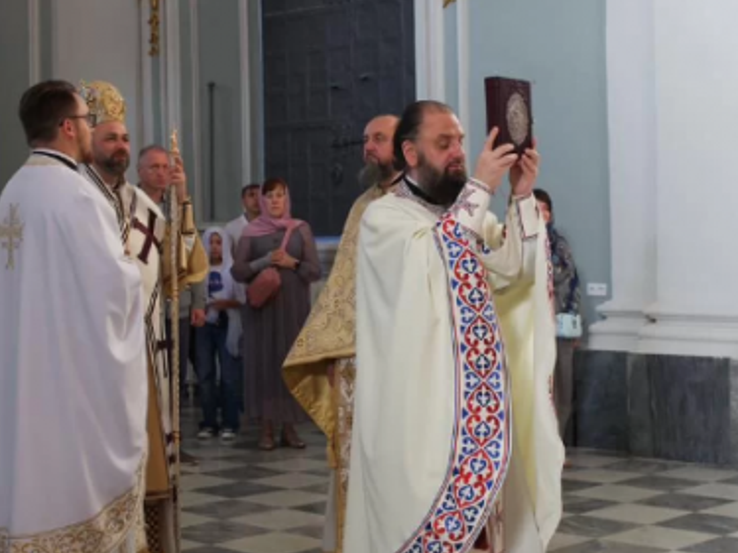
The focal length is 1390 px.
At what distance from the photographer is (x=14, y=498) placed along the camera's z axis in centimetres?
417

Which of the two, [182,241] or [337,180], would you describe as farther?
[337,180]

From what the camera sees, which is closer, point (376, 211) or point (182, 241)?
point (376, 211)

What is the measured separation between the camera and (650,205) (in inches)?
328

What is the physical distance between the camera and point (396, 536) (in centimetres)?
376

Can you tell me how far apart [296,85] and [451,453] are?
8.50 metres

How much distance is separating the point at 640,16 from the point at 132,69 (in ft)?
18.5

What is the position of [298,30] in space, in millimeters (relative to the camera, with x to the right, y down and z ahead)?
(-610, -2122, 11932)

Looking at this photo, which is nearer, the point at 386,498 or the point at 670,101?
the point at 386,498

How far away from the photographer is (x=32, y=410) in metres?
4.22

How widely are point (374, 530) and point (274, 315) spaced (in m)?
5.12

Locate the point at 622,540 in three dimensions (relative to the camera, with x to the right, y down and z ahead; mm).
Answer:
(1076, 1116, 5889)

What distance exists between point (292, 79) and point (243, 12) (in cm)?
92

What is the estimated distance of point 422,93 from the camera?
32.1 feet

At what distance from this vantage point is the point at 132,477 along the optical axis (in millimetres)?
4362

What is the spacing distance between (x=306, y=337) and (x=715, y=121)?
134 inches

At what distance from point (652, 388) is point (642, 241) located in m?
0.92

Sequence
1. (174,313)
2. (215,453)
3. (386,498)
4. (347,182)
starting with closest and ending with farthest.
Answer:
1. (386,498)
2. (174,313)
3. (215,453)
4. (347,182)

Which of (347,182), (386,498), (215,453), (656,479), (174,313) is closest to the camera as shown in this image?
(386,498)

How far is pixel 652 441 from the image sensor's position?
26.3 feet

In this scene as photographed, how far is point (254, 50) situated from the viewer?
40.9 feet

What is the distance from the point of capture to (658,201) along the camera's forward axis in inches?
320

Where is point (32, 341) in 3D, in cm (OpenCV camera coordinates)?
(-102, 20, 424)
